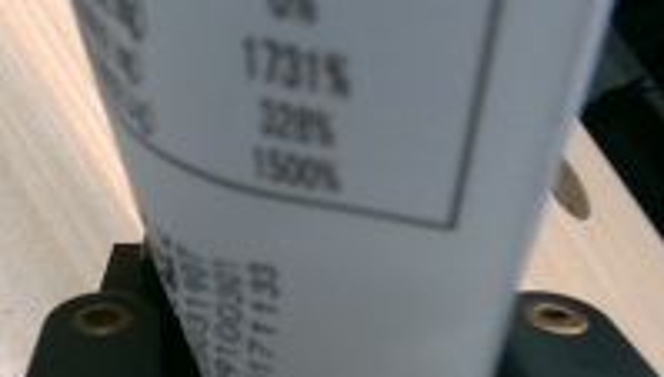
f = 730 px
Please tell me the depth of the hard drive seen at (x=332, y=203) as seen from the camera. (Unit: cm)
Not in this picture.

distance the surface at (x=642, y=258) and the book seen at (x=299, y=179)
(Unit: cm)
Not in view.

